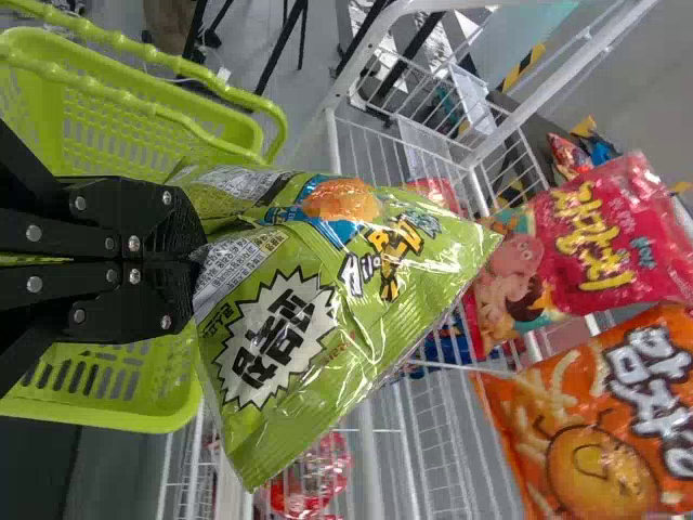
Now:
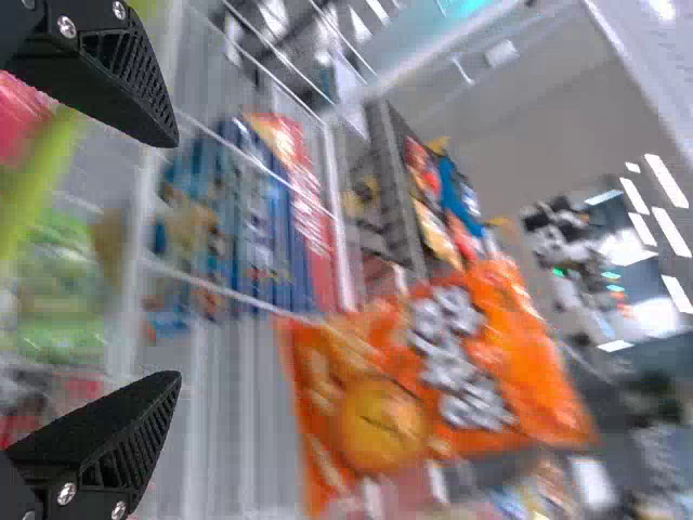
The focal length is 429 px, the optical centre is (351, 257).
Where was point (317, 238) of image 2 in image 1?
hidden
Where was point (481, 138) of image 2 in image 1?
[635, 105]
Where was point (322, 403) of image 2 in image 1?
[535, 456]
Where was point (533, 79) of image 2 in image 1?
[692, 19]
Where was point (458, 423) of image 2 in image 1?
[689, 474]
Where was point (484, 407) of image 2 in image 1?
out of view
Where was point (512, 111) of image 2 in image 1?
[670, 64]
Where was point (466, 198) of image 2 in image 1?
hidden
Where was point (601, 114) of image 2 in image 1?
out of view
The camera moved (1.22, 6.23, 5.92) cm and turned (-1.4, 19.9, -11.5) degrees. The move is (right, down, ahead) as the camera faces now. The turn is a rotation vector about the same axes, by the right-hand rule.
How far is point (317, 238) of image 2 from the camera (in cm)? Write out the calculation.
Match in image 1: hidden, so can't triangulate
Estimated depth: about 52.3 cm
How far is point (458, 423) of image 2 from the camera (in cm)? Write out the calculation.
Match in image 1: (689, 474)
Lens distortion: small
Corrected for the turn = (689, 474) rotated by (1.4, -19.9, 11.5) degrees = (454, 467)
Disparity in y = 467 - 423 = 44 px
Pixels from centre = 467 - 257 = 210 px
Depth = (focal length * move down - pixels from centre * move ahead) / disparity = (429 * 6.23 - 210 * 5.92) / 44 = (2672.67 - 1243.2) / 44 = 1429.47 / 44 = 32.5 cm
